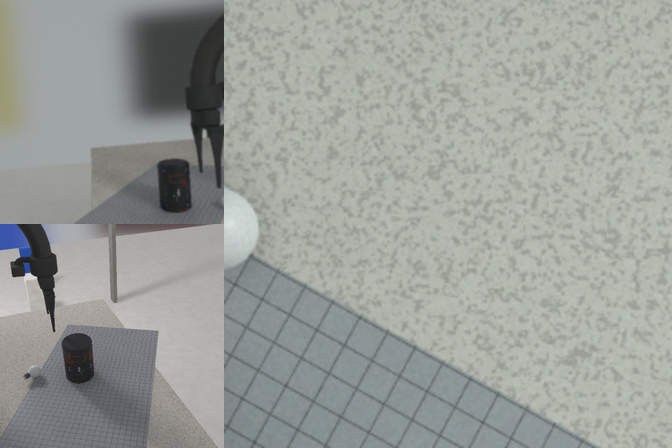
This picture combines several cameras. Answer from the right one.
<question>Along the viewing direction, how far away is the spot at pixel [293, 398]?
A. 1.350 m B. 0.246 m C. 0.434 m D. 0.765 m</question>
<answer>B</answer>
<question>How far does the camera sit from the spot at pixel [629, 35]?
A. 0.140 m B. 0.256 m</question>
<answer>B</answer>
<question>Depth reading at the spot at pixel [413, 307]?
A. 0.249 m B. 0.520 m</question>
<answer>A</answer>
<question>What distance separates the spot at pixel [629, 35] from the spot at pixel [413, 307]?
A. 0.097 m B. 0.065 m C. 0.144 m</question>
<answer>C</answer>
